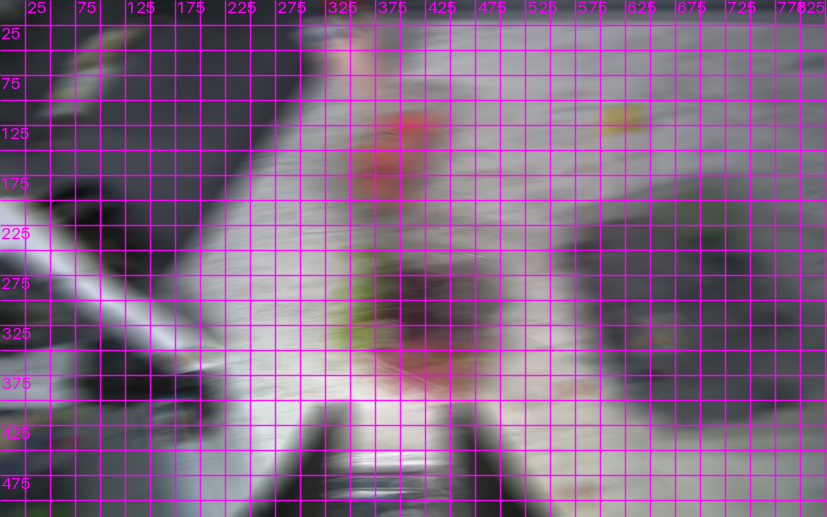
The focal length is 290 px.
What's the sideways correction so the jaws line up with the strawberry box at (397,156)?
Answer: 0.9 centimetres left.
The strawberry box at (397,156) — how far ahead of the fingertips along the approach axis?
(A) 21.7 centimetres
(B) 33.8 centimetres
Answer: B
